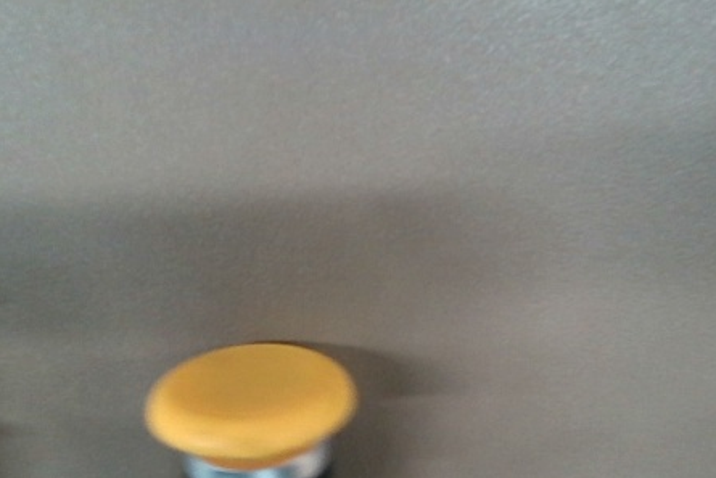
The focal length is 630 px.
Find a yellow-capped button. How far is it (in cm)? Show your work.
Position in the image: (251, 406)
Endpoints: (147, 421), (356, 391)
Span in the image = sqrt((356 - 147)^2 + (421 - 391)^2) = 211 px
Physical span ≈ 4.0 cm
Distance from the camera = focal length * physical span / span in the image = 630 * 4.0 / 211 = 11.9 cm
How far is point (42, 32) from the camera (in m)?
0.122
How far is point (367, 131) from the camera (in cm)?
12.2
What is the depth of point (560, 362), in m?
0.132
